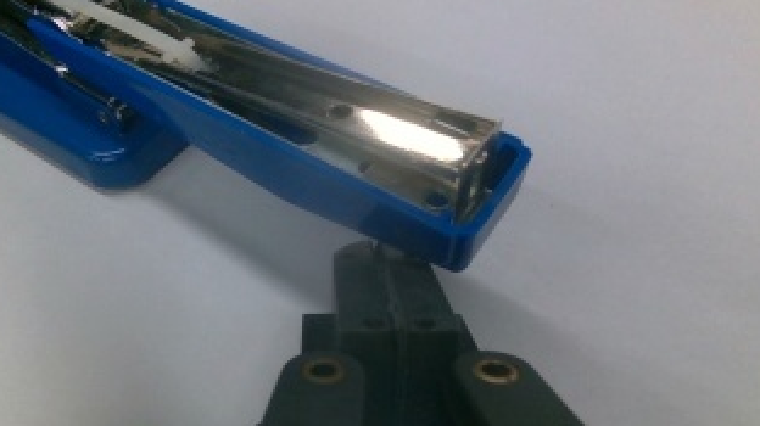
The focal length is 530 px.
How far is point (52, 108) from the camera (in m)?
0.14
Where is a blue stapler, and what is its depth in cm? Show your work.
Pixel: (115, 76)
Opposite edges: (123, 186), (191, 9)
Span in pixels = √((191 − 123)² + (186 − 9)²) = 190 px
Actual span ≈ 4.5 cm
Depth = focal length × actual span ÷ span in pixels = 530 × 4.5 ÷ 190 = 12.6 cm
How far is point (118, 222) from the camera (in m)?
0.13
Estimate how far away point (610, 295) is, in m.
0.12
